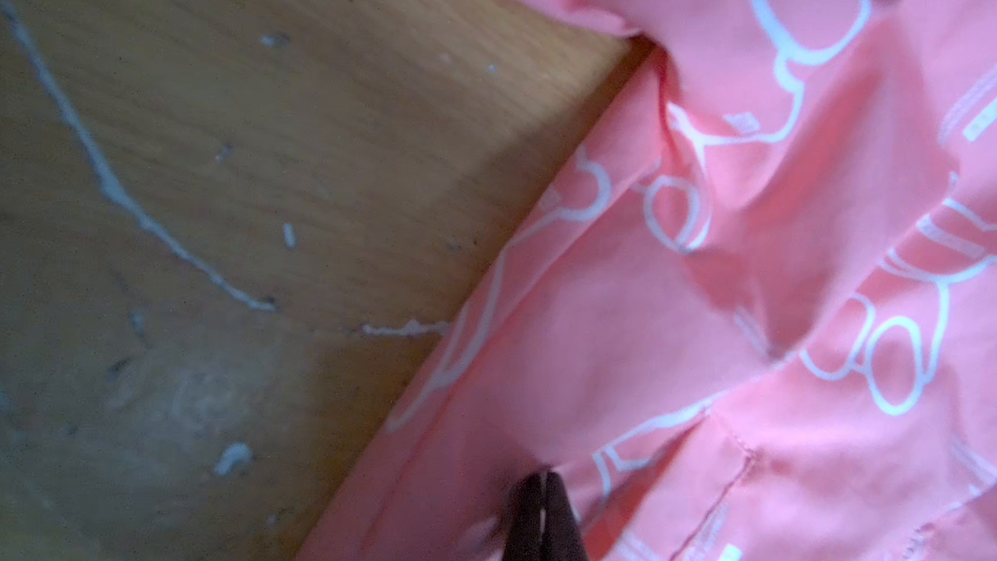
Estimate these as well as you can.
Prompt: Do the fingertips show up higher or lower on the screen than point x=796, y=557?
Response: The fingertips are higher in the picture.

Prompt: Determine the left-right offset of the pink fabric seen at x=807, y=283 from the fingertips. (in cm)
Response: My estimate is 7.1 cm right.

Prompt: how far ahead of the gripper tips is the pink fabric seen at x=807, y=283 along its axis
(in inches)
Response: The pink fabric seen at x=807, y=283 is 0.9 in ahead.

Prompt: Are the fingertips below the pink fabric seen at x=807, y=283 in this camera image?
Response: Yes.

